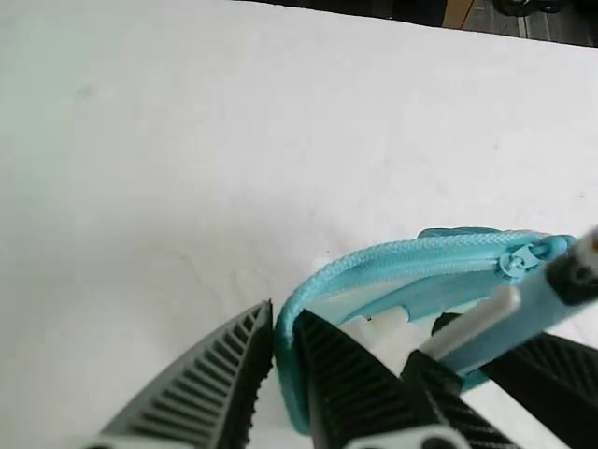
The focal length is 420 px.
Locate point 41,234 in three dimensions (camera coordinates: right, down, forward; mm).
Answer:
(-216, 6, 355)

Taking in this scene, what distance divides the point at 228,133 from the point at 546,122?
0.30m

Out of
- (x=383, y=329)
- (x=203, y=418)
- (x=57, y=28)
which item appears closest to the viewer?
(x=203, y=418)

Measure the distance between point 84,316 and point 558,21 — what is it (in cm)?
157.6

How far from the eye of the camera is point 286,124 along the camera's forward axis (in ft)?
1.32

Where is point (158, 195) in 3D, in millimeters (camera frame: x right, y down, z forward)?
(-123, -27, 371)

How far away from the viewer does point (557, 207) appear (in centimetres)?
37.2

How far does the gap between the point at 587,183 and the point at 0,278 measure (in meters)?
0.51

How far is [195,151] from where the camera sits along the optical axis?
0.39 meters

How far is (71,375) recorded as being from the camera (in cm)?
31.2

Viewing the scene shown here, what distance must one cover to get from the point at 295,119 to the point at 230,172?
0.274ft

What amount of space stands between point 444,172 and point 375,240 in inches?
3.74

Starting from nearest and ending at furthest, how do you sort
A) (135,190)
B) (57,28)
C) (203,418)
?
(203,418)
(135,190)
(57,28)

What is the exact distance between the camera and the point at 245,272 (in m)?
0.34

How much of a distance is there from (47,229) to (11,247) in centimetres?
3.0

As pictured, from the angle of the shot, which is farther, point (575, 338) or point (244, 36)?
point (244, 36)

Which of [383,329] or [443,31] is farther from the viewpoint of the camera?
[443,31]

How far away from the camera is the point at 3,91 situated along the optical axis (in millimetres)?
414

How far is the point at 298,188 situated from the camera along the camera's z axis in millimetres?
376

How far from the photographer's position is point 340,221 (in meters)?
0.36

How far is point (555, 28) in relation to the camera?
1317mm

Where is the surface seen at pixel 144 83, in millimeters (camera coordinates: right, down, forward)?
(-153, -141, 419)

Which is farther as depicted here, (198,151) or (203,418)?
(198,151)
